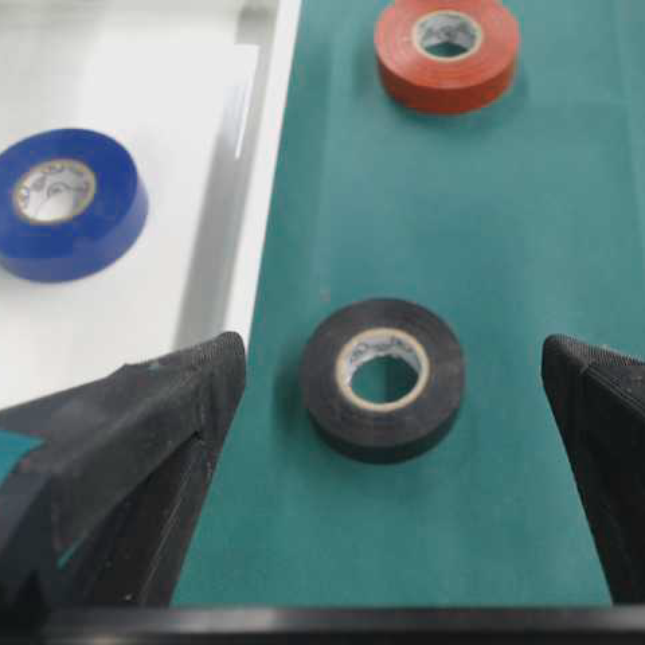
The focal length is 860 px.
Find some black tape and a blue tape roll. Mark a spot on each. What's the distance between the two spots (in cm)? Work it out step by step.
Black tape: pixel (375, 436), depth ≈ 32.4 cm
Blue tape roll: pixel (59, 202), depth ≈ 40.4 cm
Difference across the image ≈ 18.0 cm
Depth difference = 40.4 − 32.4 = 8.0 cm
Total distance = √(difference across the image² + depth difference²) = √(18.0² + 8.0²) = 19.7 cm
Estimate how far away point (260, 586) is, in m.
0.314
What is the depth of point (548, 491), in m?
0.329
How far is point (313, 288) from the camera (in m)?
0.380
